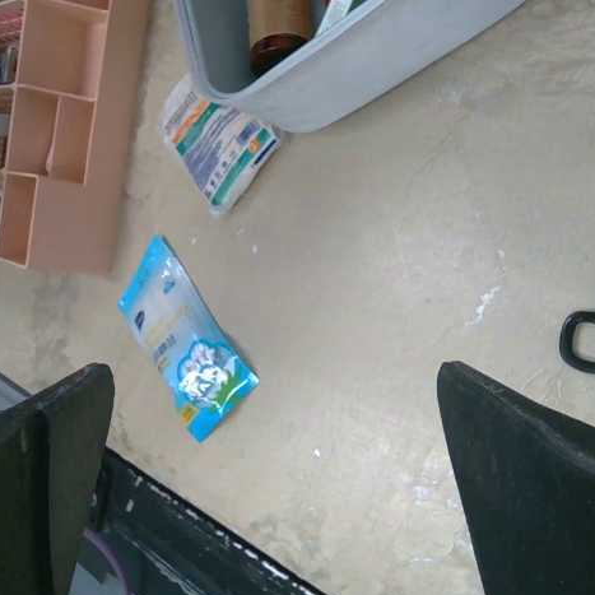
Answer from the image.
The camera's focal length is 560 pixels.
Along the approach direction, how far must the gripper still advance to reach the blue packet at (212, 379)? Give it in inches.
6.3 inches
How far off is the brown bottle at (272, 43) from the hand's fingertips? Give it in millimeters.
298 millimeters
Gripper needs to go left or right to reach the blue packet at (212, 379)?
left
